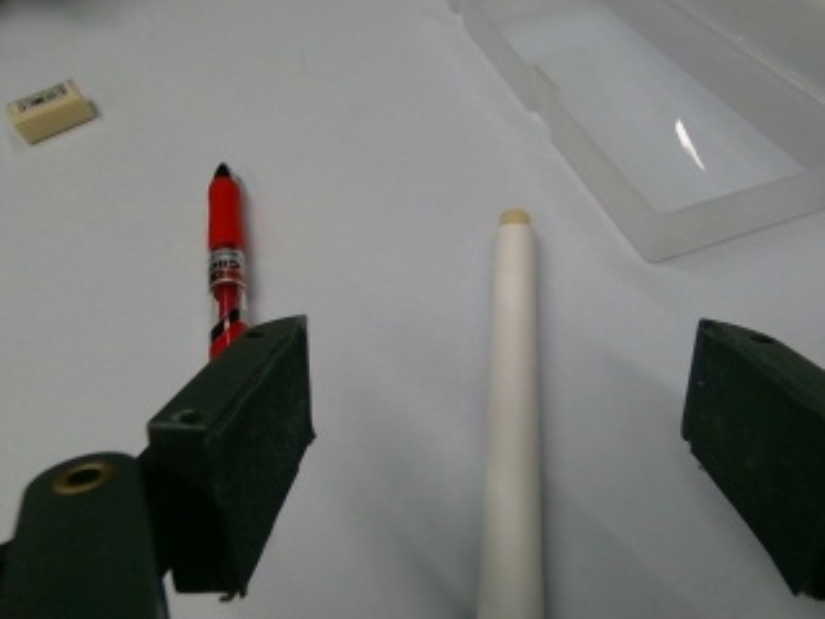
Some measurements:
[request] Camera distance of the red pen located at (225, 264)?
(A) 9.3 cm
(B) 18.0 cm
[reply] B
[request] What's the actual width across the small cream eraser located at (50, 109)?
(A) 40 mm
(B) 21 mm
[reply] B
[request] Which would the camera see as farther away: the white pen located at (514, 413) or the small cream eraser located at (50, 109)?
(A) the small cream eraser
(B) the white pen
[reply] A
